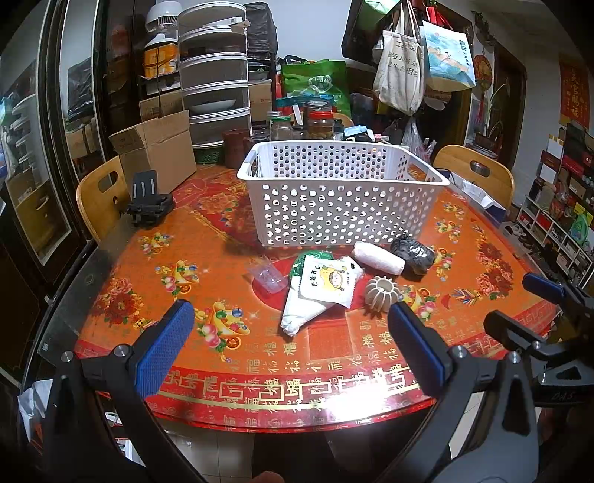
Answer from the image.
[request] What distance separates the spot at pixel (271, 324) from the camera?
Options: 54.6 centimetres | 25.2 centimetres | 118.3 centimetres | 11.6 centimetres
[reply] 25.2 centimetres
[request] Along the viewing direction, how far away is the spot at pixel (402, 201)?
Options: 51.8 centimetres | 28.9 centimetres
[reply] 28.9 centimetres
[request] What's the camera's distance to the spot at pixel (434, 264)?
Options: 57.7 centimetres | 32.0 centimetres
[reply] 32.0 centimetres
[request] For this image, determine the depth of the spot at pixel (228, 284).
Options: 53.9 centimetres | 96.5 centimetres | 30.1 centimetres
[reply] 30.1 centimetres
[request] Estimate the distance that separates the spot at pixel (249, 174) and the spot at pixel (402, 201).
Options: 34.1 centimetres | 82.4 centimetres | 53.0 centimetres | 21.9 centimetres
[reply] 21.9 centimetres
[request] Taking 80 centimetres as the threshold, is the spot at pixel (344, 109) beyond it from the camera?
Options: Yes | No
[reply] Yes
